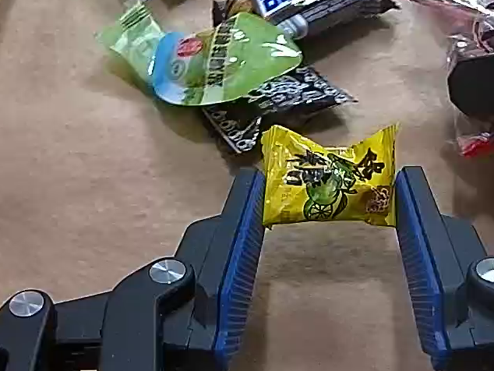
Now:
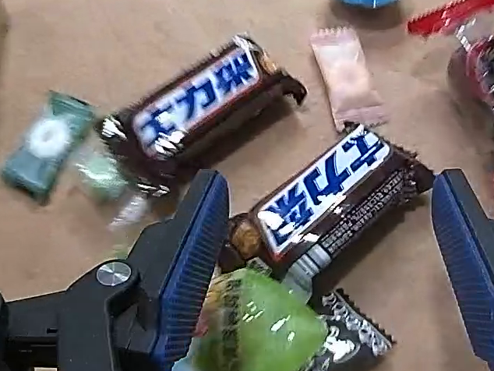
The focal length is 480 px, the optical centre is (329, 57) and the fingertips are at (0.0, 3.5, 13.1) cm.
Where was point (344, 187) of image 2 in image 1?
out of view
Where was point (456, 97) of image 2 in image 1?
out of view
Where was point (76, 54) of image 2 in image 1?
out of view
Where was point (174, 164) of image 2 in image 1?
out of view
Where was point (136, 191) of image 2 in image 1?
out of view
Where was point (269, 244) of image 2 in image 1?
[259, 10]
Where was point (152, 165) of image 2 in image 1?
out of view
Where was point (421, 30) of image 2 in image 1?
out of view
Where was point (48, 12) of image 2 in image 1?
out of view
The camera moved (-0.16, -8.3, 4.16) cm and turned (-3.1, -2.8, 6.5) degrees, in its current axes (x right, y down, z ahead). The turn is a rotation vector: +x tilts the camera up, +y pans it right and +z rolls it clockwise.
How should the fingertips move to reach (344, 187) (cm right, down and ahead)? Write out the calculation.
Same point in image 1: out of view, so can't triangulate
Estimated depth ≈ 15.2 cm
Right of the camera = (x − centre x) × depth / focal length = (344 − 329) × 15.2 / 480 = 0.5 cm
Down from the camera = (y − centre y) × depth / focal length = (187 − 57) × 15.2 / 480 = 4.1 cm
From the fingertips = (right, down, depth) − fingertips = (0.5, 4.1, 15.2) − (0.0, 3.5, 13.1) = (0.5, 0.6, 2.1) cm
Between the fingers? no
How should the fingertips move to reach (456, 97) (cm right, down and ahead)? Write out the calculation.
Same point in image 1: out of view, so can't triangulate
Estimated depth ≈ 19.8 cm
Right of the camera ≈ 5.4 cm
Down from the camera ≈ 1.7 cm
From the fingertips = (right, down, depth) − fingertips = (5.4, 1.7, 19.8) − (0.0, 3.5, 13.1) = (5.4, -1.8, 6.7) cm
Between the fingers? no
